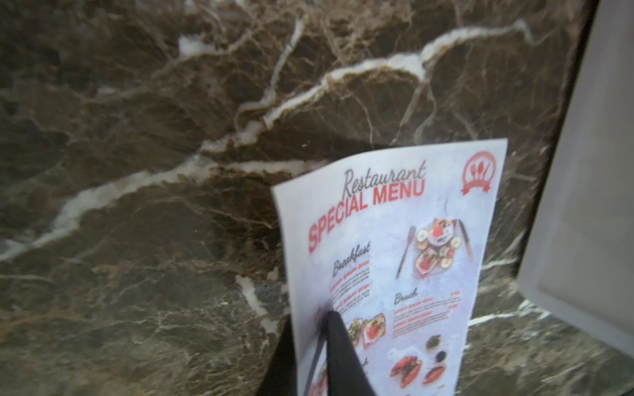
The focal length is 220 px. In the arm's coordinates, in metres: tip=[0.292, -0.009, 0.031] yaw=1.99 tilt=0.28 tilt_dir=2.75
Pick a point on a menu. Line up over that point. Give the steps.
Menu: pixel (388, 260)
Spot straight below the gripper: (314, 323)
Gap right in the image ≈ 0.044 m
Gap up in the image ≈ 0.012 m
Image right, in the arm's axes = (cos(yaw), sin(yaw)) = (cos(1.99), sin(1.99)) = (-0.407, 0.913)
Image up, in the arm's axes = (-sin(yaw), cos(yaw)) = (-0.913, -0.407)
Move = gap right × image right + gap up × image up = 0.044 × (-0.407, 0.913) + 0.012 × (-0.913, -0.407) = (-0.029, 0.035) m
Target = tip + move = (0.292, -0.009) + (-0.029, 0.035) = (0.263, 0.026) m
Length of the move = √((-0.029)² + 0.035²) = 0.045 m
Lined up before moving (within 0.02 m)? 0.045 ≥ 0.02, so no
